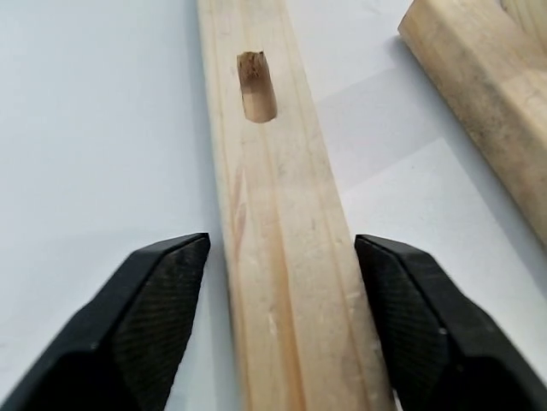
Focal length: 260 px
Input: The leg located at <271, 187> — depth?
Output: By my estimate, the leg located at <271, 187> is 0.088 m from the camera.
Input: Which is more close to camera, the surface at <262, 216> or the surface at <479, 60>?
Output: Weighing the surface at <262, 216> against the surface at <479, 60> for camera distance, the nearer is the surface at <262, 216>.
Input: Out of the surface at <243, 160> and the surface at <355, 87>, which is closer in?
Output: When the surface at <243, 160> and the surface at <355, 87> are compared by distance to the camera, the closer is the surface at <243, 160>.
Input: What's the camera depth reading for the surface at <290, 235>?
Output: The camera is separated from the surface at <290, 235> by 0.083 m.
